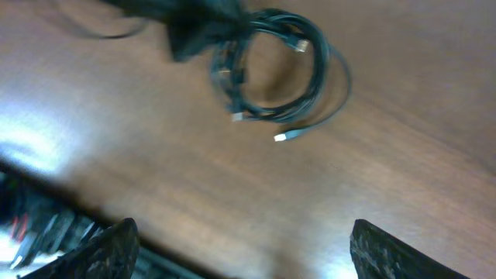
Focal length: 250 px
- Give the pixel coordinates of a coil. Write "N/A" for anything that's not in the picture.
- (x=275, y=70)
